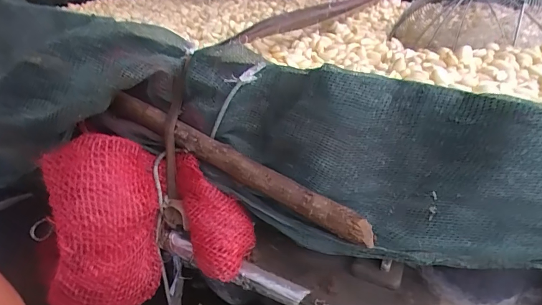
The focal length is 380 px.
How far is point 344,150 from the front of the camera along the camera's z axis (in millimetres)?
321

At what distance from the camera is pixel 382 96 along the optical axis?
30.8 centimetres

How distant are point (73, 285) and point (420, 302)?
30.4cm

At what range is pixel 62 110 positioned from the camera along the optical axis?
0.357 meters

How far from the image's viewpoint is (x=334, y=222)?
0.313 meters

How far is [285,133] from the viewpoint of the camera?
340mm

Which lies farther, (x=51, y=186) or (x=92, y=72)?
(x=92, y=72)

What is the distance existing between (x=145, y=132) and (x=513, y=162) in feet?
1.072

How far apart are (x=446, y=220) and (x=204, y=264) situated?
0.678ft

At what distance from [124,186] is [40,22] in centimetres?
23.9

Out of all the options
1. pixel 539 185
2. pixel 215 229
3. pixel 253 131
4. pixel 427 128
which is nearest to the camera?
pixel 539 185

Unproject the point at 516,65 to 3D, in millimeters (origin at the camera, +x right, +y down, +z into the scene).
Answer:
(367, -130, 565)

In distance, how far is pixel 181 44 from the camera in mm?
420

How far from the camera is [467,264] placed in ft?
0.947

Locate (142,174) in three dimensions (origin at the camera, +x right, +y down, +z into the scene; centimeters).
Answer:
(-12.3, 2.1, 36.1)

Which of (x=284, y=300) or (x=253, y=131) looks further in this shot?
(x=253, y=131)

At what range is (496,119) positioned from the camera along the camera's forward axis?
266mm

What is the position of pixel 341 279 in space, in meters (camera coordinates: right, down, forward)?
(0.066, 0.118, 0.349)

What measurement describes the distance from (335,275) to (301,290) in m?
0.035

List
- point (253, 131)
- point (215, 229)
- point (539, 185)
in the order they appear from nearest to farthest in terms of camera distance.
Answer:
point (539, 185)
point (215, 229)
point (253, 131)

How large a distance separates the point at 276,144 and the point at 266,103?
46 millimetres

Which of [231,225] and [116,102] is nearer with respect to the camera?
[231,225]

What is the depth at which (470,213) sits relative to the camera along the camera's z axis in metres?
0.277
